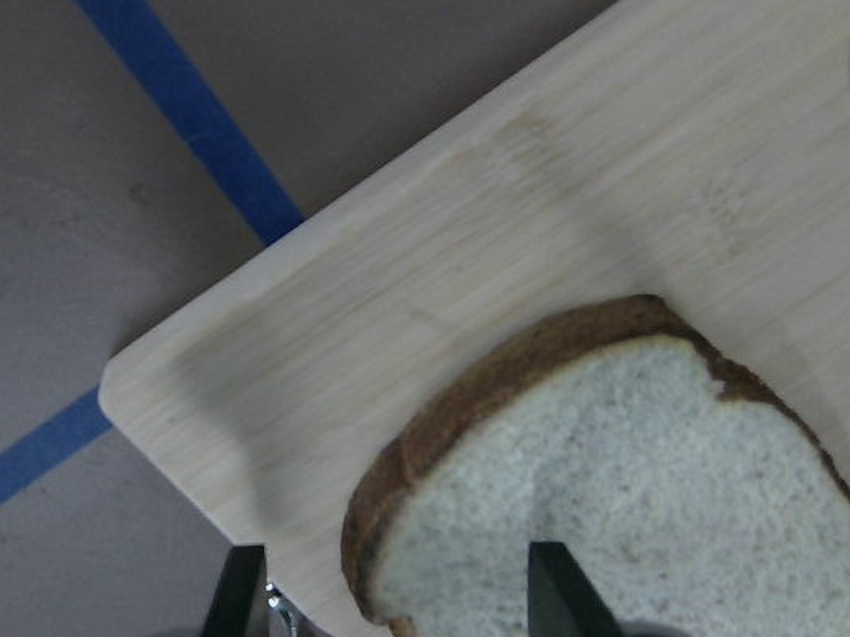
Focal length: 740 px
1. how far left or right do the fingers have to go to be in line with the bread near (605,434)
4.2 cm right
